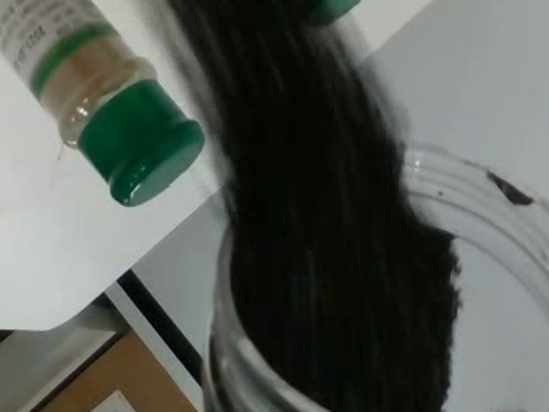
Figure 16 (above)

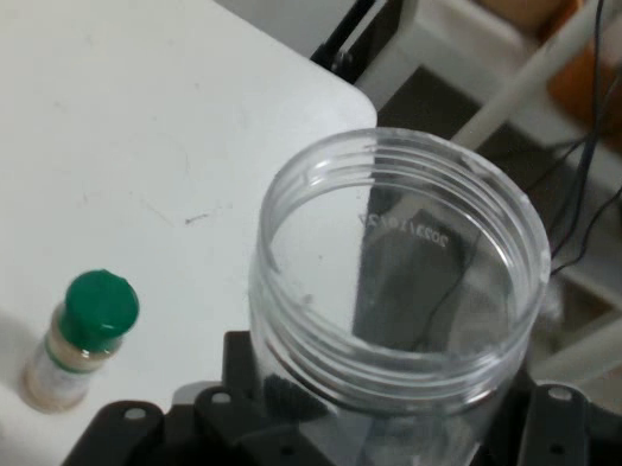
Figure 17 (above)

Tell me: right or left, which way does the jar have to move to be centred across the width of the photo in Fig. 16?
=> right
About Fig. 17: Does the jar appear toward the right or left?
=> left
